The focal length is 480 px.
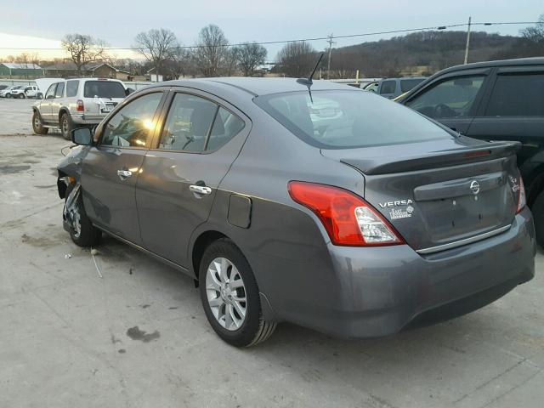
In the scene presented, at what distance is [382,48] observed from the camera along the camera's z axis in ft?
139

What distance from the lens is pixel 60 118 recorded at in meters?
14.9

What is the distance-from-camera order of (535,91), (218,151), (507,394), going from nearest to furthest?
1. (507,394)
2. (218,151)
3. (535,91)

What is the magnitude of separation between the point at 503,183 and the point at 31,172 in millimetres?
8841

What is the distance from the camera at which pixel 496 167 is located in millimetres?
2771

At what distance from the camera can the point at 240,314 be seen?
294 centimetres

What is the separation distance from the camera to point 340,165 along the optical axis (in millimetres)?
2422

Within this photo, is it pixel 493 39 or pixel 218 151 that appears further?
pixel 493 39

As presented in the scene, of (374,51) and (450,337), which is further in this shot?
(374,51)

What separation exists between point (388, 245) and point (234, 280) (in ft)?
3.49

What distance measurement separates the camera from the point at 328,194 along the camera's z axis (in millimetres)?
2340

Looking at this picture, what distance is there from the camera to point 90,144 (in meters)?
4.54

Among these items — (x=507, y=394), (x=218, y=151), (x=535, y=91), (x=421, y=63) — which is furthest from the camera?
(x=421, y=63)

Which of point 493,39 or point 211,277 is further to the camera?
point 493,39

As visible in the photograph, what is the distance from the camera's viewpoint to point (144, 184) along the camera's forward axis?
3641mm

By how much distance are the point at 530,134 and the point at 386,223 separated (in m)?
3.02

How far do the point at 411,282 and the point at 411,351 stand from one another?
0.92 meters

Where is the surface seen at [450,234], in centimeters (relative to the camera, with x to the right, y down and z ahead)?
(93, 16, 249)

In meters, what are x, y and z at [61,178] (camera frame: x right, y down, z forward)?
(-2.30, -0.28, 5.24)

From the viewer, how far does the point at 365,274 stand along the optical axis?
2250 millimetres

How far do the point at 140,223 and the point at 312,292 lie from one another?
1879mm

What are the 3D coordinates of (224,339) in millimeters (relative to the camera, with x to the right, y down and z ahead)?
(-304, 875, 3088)

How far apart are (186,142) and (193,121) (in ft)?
0.51
